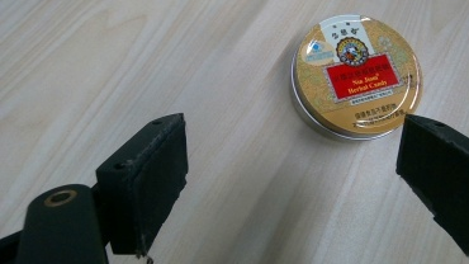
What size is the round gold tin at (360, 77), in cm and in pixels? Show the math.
Physical size ≈ 7.0 cm
Edges: (292, 77), (420, 77)
Size in the image = 420 − 292 = 128 px
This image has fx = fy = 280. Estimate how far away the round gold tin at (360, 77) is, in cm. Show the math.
Distance = focal length × physical size / size in the image = 280 × 7.0 / 128 = 15.3 cm
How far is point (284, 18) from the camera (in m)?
0.18
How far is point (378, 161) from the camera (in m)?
0.16
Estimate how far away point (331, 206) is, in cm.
14.8
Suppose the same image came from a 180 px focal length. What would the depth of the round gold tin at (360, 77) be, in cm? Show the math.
Distance = focal length × physical size / size in the image = 180 × 7.0 / 128 = 9.8 cm
